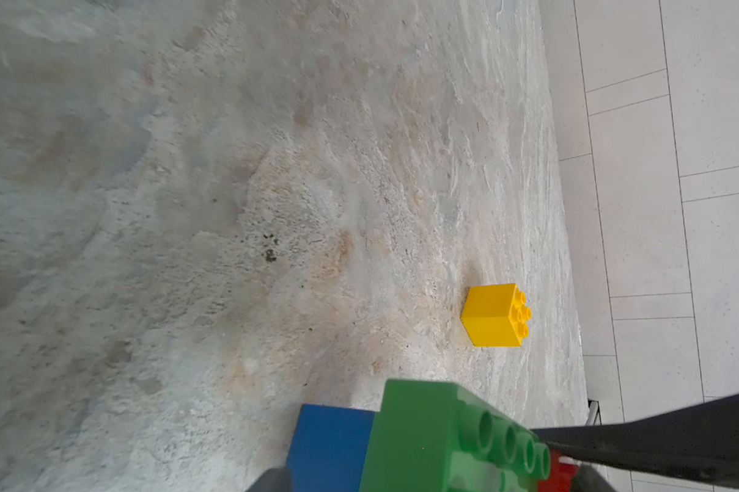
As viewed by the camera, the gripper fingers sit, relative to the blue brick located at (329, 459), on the right.
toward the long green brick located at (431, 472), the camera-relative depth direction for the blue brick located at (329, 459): closer
